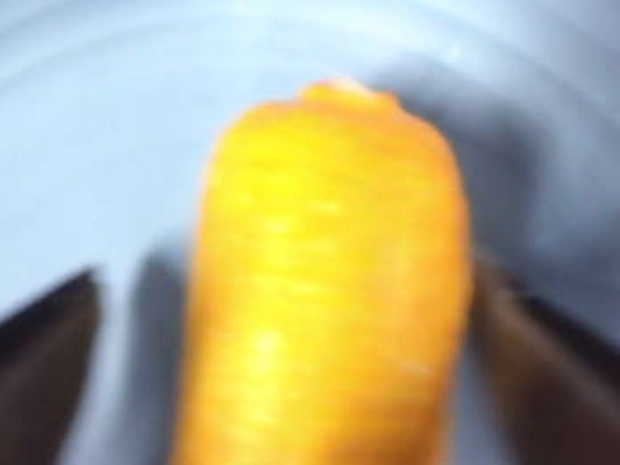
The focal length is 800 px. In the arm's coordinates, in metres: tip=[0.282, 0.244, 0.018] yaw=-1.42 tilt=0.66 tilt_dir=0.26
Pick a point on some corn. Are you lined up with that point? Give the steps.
Corn: at (323, 310)
Where the gripper would land if it went straight down: (291, 286)
Offset right in the picture ≈ 0.007 m
Offset up in the picture ≈ -0.006 m
Picture right, in the arm's axes = (cos(yaw), sin(yaw)) = (cos(-1.42), sin(-1.42)) = (0.150, -0.989)
Picture up, in the arm's axes = (-sin(yaw), cos(yaw)) = (0.989, 0.150)
Move = offset right × picture right + offset up × picture up = 0.007 × (0.150, -0.989) + (-0.006) × (0.989, 0.150) = (-0.005, -0.008) m
Goal = tip + move = (0.282, 0.244) + (-0.005, -0.008) = (0.277, 0.236) m
Length of the move = √((-0.005)² + (-0.008)²) = 0.009 m
Lined up (within 0.02 m)? 0.009 < 0.02, so yes
